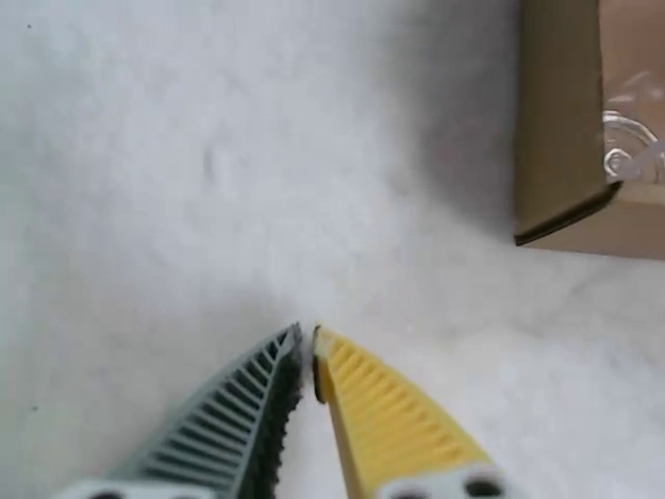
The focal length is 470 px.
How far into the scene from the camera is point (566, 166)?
119 mm

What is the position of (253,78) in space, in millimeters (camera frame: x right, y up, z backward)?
(-24, 56, -161)

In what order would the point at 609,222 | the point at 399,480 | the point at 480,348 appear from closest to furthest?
the point at 399,480 → the point at 609,222 → the point at 480,348

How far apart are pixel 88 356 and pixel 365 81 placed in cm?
12.7

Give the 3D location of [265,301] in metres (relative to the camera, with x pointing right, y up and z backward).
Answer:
(-0.018, -0.018, -0.152)

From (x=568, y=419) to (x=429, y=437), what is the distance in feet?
0.277

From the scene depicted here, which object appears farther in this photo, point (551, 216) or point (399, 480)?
point (551, 216)

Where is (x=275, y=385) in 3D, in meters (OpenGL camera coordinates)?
(-0.011, -0.032, -0.109)

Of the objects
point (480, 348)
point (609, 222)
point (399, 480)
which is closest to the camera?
point (399, 480)

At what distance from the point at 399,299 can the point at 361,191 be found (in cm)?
3.7

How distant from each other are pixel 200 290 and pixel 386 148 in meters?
0.077

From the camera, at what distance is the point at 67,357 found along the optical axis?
0.494ft

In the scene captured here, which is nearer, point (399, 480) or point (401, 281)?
point (399, 480)

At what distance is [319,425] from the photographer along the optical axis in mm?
145

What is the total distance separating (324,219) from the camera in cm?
15.5

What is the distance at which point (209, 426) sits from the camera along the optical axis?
0.303ft

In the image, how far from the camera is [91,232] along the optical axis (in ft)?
0.506

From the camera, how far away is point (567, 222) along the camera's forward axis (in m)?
0.121

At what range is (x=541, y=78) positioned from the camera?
14.1cm

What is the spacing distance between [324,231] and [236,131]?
0.147 ft

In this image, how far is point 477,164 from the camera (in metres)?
0.157

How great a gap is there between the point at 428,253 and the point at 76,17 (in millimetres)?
144

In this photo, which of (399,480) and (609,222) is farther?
(609,222)
